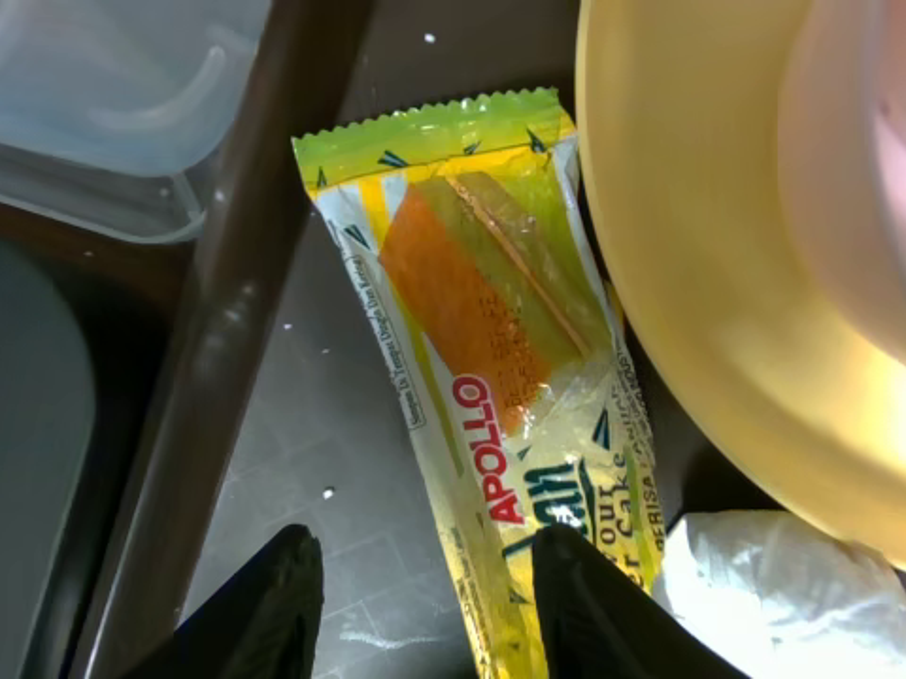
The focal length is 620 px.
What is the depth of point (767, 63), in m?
0.117
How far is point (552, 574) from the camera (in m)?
0.088
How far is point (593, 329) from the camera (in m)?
0.122
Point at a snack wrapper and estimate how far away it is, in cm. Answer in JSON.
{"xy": [442, 182], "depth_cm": 12.0}
